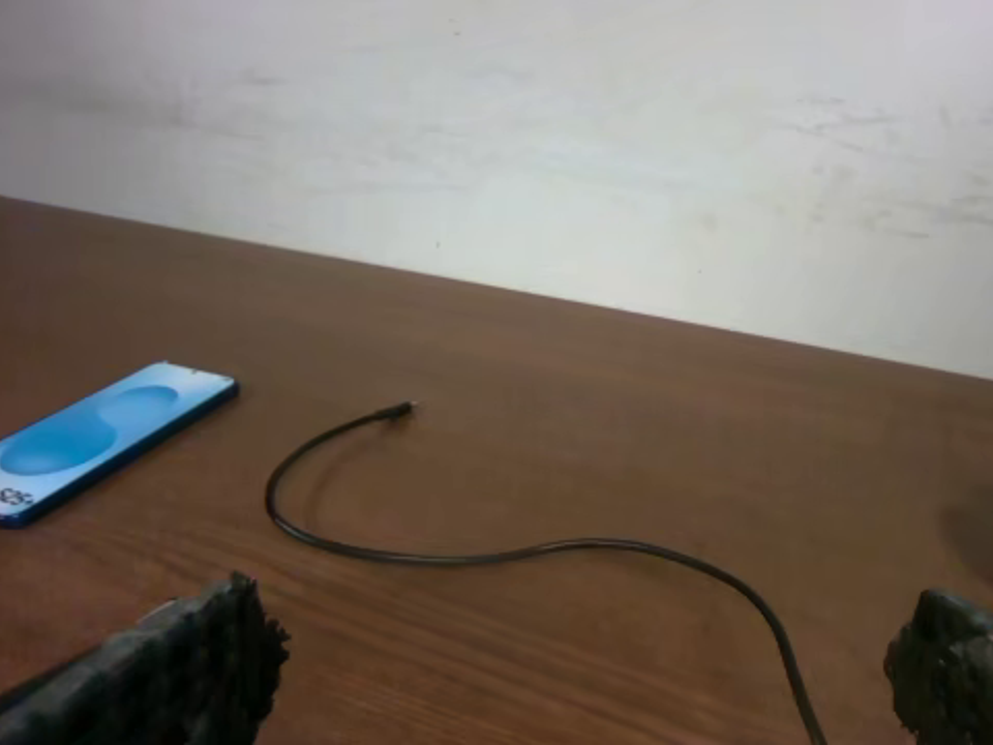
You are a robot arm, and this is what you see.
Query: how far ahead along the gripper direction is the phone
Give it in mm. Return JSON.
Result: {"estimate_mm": 231}
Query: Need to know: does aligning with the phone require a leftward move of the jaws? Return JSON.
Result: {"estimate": true}
